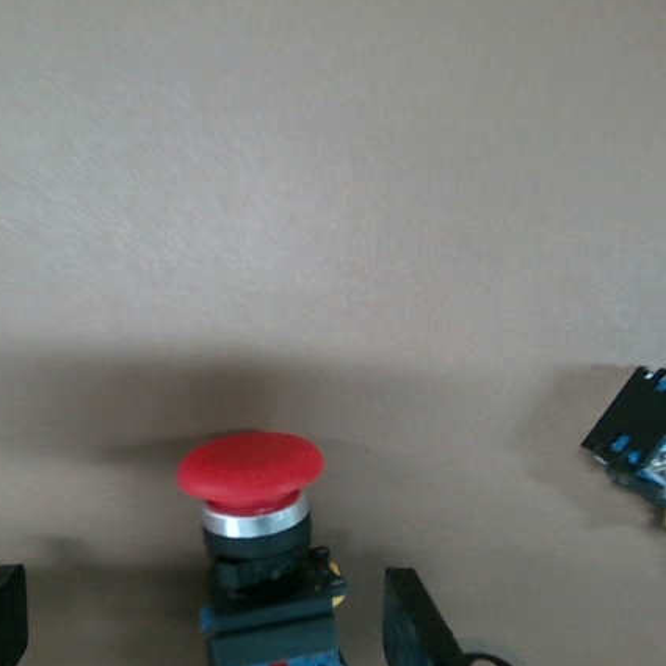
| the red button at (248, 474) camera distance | 16 centimetres |
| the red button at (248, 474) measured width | 2 centimetres |
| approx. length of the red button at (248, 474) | 4 centimetres |
